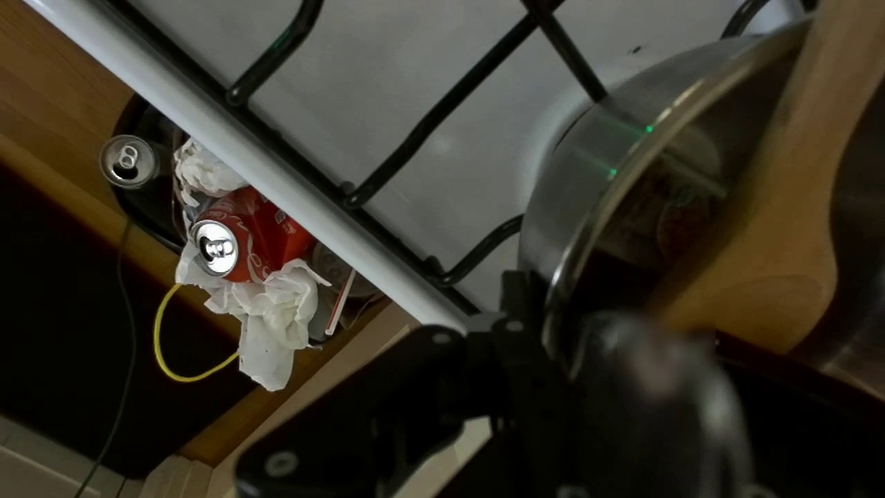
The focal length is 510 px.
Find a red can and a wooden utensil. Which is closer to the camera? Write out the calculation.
Red can: pixel (247, 237), depth ≈ 45.1 cm
Wooden utensil: pixel (748, 288), depth ≈ 16.3 cm
Compare the depths: 16.3 < 45.1
Closer: wooden utensil
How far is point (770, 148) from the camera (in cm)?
13.4
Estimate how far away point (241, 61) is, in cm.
21.2
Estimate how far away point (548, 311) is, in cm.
14.1
